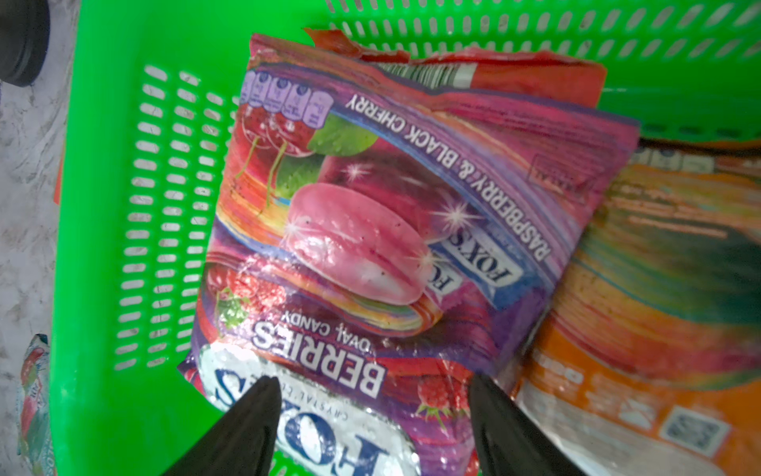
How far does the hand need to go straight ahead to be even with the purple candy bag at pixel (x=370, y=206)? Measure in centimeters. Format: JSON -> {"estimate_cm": 1.4}
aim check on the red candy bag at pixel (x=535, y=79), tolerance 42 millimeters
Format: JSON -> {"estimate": false}
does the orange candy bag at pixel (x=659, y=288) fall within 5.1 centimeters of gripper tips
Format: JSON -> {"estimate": false}
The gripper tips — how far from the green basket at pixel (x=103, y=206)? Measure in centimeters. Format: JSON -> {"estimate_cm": 12.4}
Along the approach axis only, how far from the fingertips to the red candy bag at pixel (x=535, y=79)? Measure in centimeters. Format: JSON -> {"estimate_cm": 3.7}
